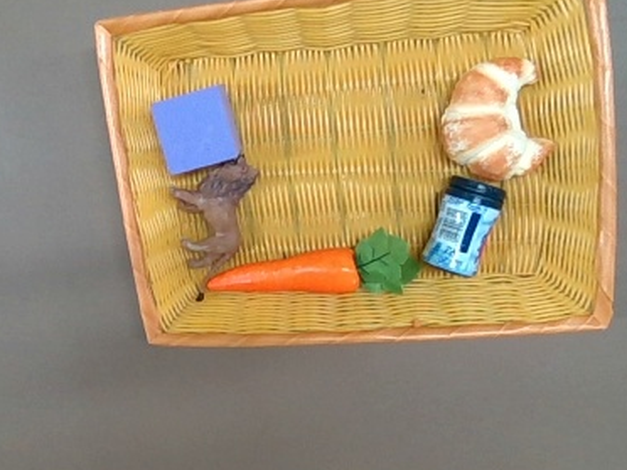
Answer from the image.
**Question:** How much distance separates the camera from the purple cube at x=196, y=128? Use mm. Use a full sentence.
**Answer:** Measured from the camera, the purple cube at x=196, y=128 is 536 mm away.

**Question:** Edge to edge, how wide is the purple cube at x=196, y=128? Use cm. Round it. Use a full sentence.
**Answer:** The purple cube at x=196, y=128 measures 7 cm across.

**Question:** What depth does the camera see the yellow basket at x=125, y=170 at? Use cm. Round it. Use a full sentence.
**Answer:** The distance from the camera to the yellow basket at x=125, y=170 is 55 cm.

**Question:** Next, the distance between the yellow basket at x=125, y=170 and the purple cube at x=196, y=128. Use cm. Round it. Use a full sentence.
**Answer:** The yellow basket at x=125, y=170 and the purple cube at x=196, y=128 sit about 7 cm from each other.

